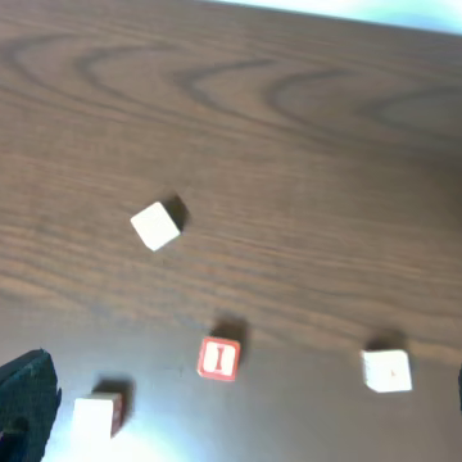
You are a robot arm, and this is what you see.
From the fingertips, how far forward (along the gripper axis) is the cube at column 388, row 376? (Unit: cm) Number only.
19.2
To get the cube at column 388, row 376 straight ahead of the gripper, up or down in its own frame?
down
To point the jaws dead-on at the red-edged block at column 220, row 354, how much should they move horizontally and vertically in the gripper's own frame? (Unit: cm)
left 2.7 / down 16.8
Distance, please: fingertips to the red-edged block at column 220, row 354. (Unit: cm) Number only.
26.2
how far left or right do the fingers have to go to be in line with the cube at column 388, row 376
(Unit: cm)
right 11.2
